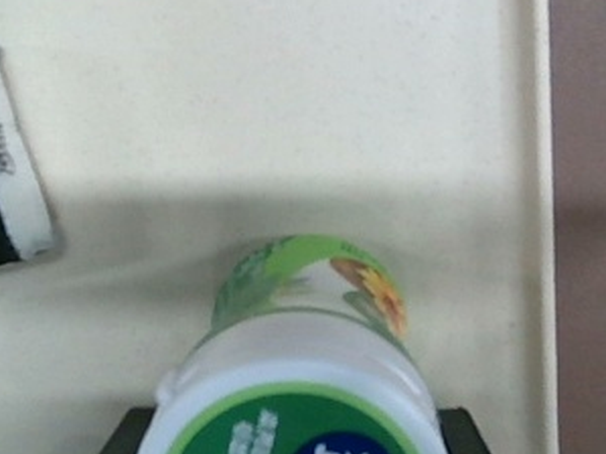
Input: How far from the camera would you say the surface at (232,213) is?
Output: Its depth is about 209 millimetres.
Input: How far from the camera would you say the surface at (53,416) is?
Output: Its depth is about 226 millimetres.
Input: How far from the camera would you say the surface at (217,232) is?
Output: Its depth is about 210 millimetres.
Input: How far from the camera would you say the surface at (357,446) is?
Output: Its depth is about 129 millimetres.
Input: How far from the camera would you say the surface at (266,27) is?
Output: Its depth is about 198 millimetres.
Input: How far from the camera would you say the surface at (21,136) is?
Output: Its depth is about 206 millimetres.
